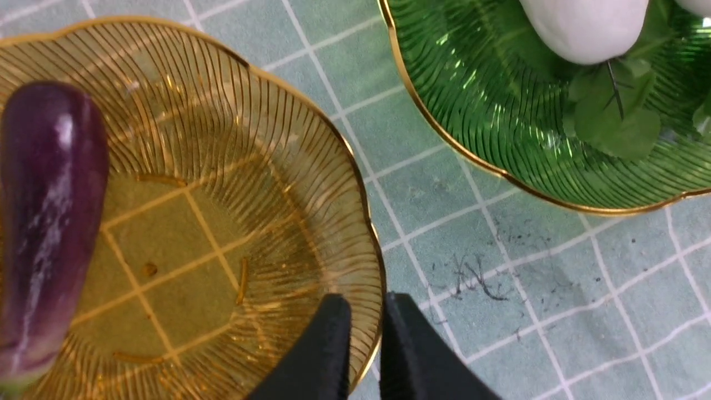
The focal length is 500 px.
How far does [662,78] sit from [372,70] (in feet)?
0.540

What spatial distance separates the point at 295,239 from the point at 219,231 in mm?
42

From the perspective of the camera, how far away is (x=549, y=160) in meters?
0.279

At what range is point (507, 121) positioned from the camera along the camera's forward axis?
11.00 inches

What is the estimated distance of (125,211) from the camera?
27.2 cm

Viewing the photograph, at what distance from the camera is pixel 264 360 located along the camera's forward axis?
280 millimetres

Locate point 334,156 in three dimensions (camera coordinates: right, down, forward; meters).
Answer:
(-0.011, -0.025, 0.247)

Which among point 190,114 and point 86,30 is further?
point 190,114

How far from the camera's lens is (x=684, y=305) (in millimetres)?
295

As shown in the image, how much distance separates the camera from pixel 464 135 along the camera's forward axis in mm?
268

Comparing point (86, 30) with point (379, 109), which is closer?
point (86, 30)

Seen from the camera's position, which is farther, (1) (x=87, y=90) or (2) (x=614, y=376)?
(2) (x=614, y=376)

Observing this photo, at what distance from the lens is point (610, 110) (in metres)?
0.256

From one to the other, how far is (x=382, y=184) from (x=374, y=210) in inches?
0.62

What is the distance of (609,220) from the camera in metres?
0.282

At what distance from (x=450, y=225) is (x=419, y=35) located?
10.5 centimetres

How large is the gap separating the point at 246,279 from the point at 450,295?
0.115m

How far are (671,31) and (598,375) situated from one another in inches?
7.96

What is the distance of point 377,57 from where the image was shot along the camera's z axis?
27.7 cm

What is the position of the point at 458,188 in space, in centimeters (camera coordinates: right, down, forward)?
(5.6, -1.0, 27.9)

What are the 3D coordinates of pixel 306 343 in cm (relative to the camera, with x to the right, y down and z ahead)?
(-0.9, 2.5, 9.1)
